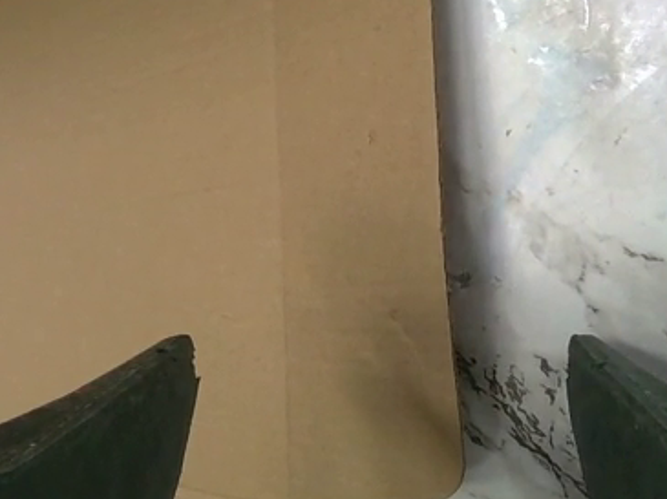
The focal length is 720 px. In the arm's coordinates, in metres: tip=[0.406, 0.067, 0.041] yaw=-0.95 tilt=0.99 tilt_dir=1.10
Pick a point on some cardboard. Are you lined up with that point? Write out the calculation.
Cardboard: at (152, 125)
Going straight down, the gripper lands at: (433, 340)
Error right in the image ≈ -0.111 m
Error up in the image ≈ 0.061 m
Image right, in the arm's axes = (cos(yaw), sin(yaw)) = (cos(-0.95), sin(-0.95)) = (0.582, -0.813)
Image up, in the arm's axes = (-sin(yaw), cos(yaw)) = (0.813, 0.582)
Move = error right · image right + error up · image up = -0.111 · (0.582, -0.813) + 0.061 · (0.813, 0.582) = (-0.015, 0.126) m
New position = tip + move = (0.406, 0.067) + (-0.015, 0.126) = (0.391, 0.193) m
Distance to move = √((-0.015)² + 0.126²) = 0.127 m
Lined up (within 0.02 m)? 0.127 ≥ 0.02, so no
